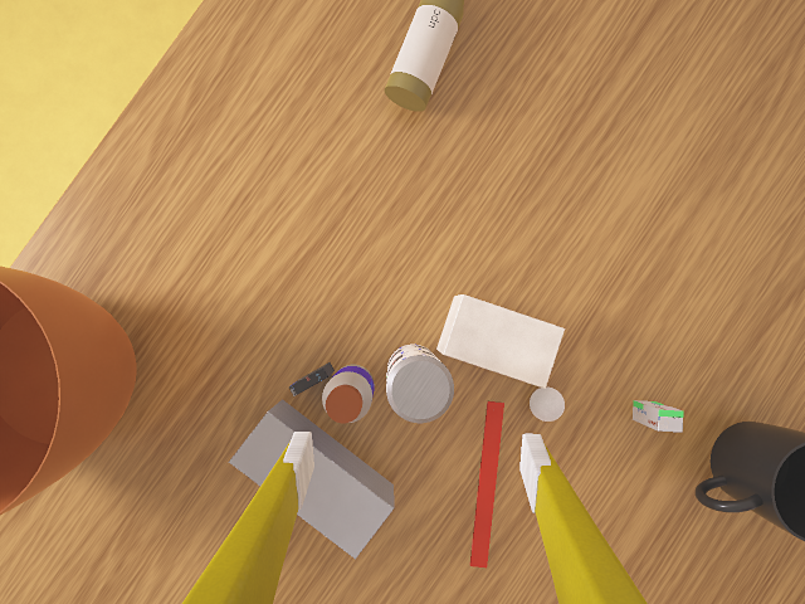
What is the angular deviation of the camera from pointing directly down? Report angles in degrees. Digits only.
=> 2
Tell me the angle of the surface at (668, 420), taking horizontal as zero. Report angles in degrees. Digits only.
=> 0
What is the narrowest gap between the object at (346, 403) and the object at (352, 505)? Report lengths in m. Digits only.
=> 0.03
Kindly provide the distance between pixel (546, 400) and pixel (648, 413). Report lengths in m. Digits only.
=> 0.10
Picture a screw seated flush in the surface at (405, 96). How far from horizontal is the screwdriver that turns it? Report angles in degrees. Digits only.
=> 1
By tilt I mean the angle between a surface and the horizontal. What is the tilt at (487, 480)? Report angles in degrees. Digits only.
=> 1
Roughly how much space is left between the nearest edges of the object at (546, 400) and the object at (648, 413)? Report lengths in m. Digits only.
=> 0.08
